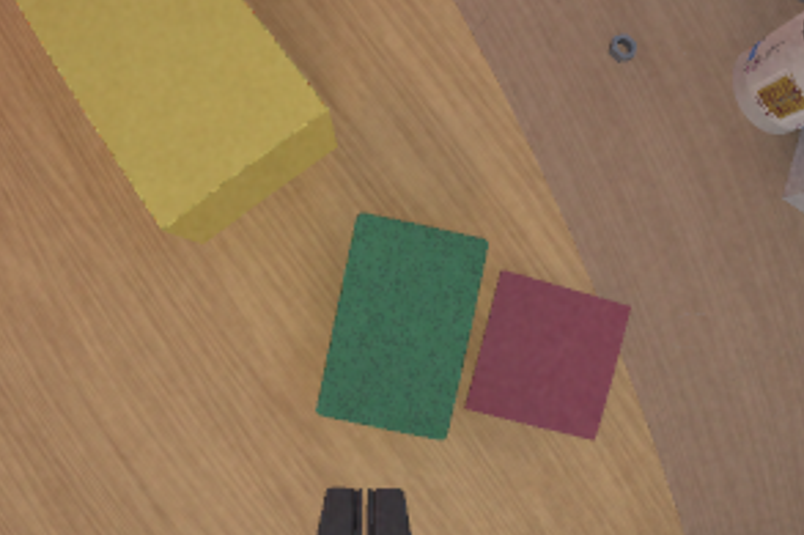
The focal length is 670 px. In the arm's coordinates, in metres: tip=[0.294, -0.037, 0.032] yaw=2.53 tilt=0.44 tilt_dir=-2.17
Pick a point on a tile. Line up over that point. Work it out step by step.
Tile: pixel (547, 355)
Going straight down, the gripper lands at: (368, 419)
Error right in the image ≈ 0.086 m
Error up in the image ≈ 0.025 m
Image right, in the arm's axes = (cos(yaw), sin(yaw)) = (cos(2.53), sin(2.53)) = (-0.819, 0.574)
Image up, in the arm's axes = (-sin(yaw), cos(yaw)) = (-0.574, -0.819)
Move = error right × image right + error up × image up = 0.086 × (-0.819, 0.574) + 0.025 × (-0.574, -0.819) = (-0.085, 0.029) m
New position = tip + move = (0.294, -0.037) + (-0.085, 0.029) = (0.209, -0.008) m
Distance to move = √((-0.085)² + 0.029²) = 0.090 m
Lined up before moving (within 0.02 m)? 0.090 ≥ 0.02, so no
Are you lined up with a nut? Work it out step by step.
Nut: pixel (627, 42)
Going straight down, the gripper lands at: (368, 419)
Error right in the image ≈ 0.132 m
Error up in the image ≈ 0.186 m
Image right, in the arm's axes = (cos(yaw), sin(yaw)) = (cos(2.53), sin(2.53)) = (-0.819, 0.574)
Image up, in the arm's axes = (-sin(yaw), cos(yaw)) = (-0.574, -0.819)
Move = error right × image right + error up × image up = 0.132 × (-0.819, 0.574) + 0.186 × (-0.574, -0.819) = (-0.215, -0.077) m
New position = tip + move = (0.294, -0.037) + (-0.215, -0.077) = (0.079, -0.114) m
Distance to move = √((-0.215)² + (-0.077)²) = 0.228 m
Lined up (within 0.02 m)? 0.228 ≥ 0.02, so no
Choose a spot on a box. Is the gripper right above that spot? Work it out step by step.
Box: pixel (163, 53)
Going straight down, the gripper lands at: (368, 419)
Error right in the image ≈ -0.085 m
Error up in the image ≈ 0.151 m
Image right, in the arm's axes = (cos(yaw), sin(yaw)) = (cos(2.53), sin(2.53)) = (-0.819, 0.574)
Image up, in the arm's axes = (-sin(yaw), cos(yaw)) = (-0.574, -0.819)
Move = error right × image right + error up × image up = -0.085 × (-0.819, 0.574) + 0.151 × (-0.574, -0.819) = (-0.017, -0.172) m
New position = tip + move = (0.294, -0.037) + (-0.017, -0.172) = (0.277, -0.209) m
Distance to move = √((-0.017)² + (-0.172)²) = 0.173 m
Lined up (within 0.02 m)? 0.173 ≥ 0.02, so no
